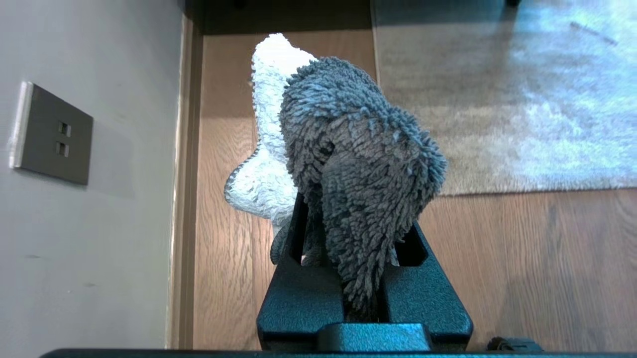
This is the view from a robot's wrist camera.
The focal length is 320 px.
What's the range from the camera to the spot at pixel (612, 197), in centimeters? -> 67.0
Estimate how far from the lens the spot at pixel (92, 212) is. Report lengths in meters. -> 0.387
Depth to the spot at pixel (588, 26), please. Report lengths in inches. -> 29.1
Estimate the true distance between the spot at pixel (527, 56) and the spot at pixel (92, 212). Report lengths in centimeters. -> 88.1
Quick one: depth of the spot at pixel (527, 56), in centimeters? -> 72.6
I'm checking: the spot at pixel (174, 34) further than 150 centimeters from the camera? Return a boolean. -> false
